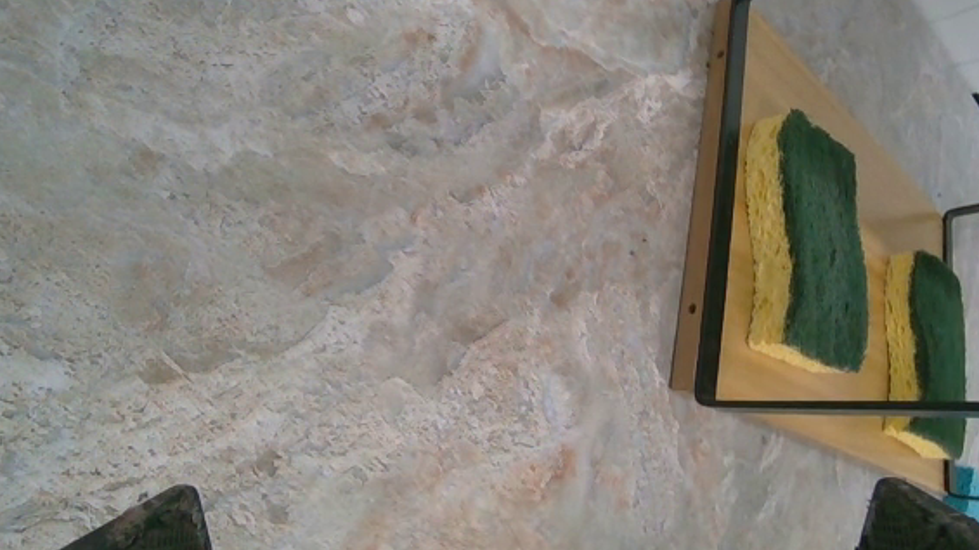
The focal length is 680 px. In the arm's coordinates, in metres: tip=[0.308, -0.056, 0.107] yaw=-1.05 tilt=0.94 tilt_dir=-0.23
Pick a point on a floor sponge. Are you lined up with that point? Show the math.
Floor sponge: at (810, 321)
Going straight down, the gripper lands at: (259, 465)
Error right in the picture ≈ 0.221 m
Error up in the picture ≈ 0.047 m
Picture right, in the arm's axes = (cos(yaw), sin(yaw)) = (cos(-1.05), sin(-1.05)) = (0.498, -0.867)
Picture up, in the arm's axes = (-sin(yaw), cos(yaw)) = (0.867, 0.498)
Move = error right × picture right + error up × picture up = 0.221 × (0.498, -0.867) + 0.047 × (0.867, 0.498) = (0.151, -0.168) m
Target = tip + move = (0.308, -0.056) + (0.151, -0.168) = (0.459, -0.224) m
Distance to move = √(0.151² + (-0.168)²) = 0.226 m
Lined up (within 0.02 m)? 0.226 ≥ 0.02, so no
